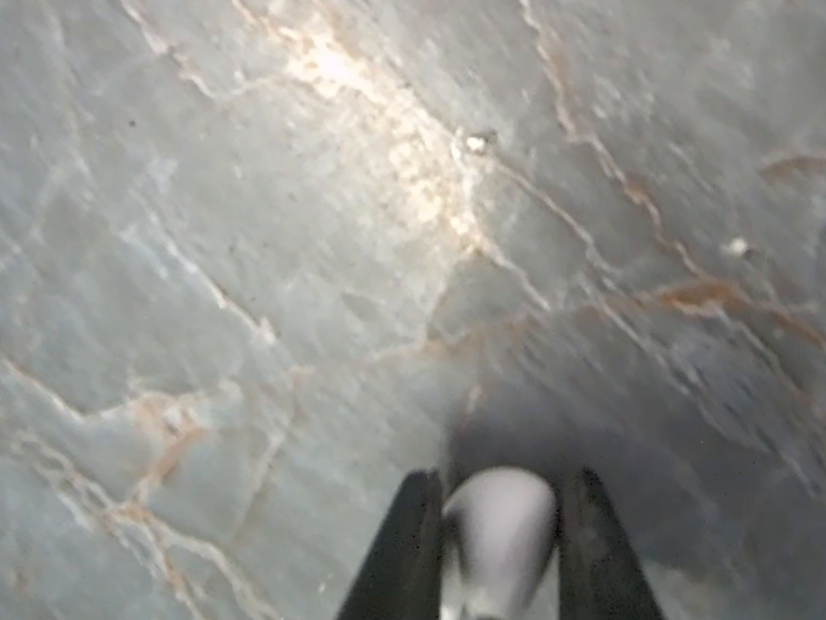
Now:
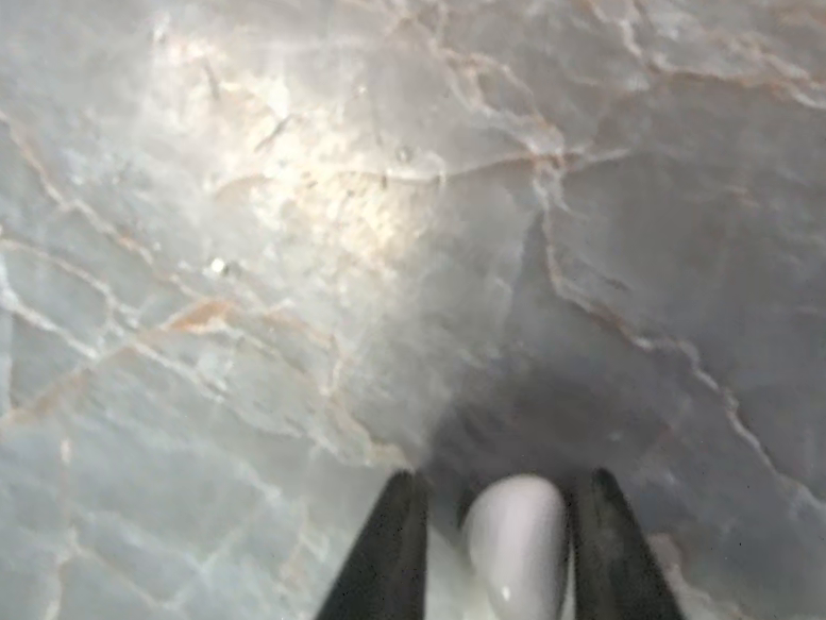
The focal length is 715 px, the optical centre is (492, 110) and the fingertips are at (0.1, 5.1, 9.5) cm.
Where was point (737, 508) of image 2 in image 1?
out of view
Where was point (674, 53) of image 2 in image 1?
out of view
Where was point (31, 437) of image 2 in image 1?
[436, 375]
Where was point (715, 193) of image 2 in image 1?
out of view
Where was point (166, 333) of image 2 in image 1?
[645, 304]
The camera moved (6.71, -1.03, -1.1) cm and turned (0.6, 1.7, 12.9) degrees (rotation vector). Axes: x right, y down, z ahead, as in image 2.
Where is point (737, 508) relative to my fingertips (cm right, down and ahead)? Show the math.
In image 1: out of view, so can't triangulate
Depth by eye ≈ 9.3 cm
Right of the camera ≈ 3.2 cm
Down from the camera ≈ 4.9 cm
Offset = (right, down, depth) - fingertips = (3.2, 4.9, 9.3) - (0.1, 5.1, 9.5) = (3.1, -0.2, -0.2) cm
Between the fingers? maybe
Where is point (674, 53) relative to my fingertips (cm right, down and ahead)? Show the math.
In image 1: out of view, so can't triangulate
Depth by eye ≈ 8.3 cm
Right of the camera = (x - centre x) × depth / focal length = (674 - 492) × 8.3 / 715 = 2.1 cm
Down from the camera = (y - centre y) × depth / focal length = (53 - 110) × 8.3 / 715 = -0.7 cm
Offset = (right, down, depth) - fingertips = (2.1, -0.7, 8.3) - (0.1, 5.1, 9.5) = (2.0, -5.8, -1.2) cm
Between the fingers? no
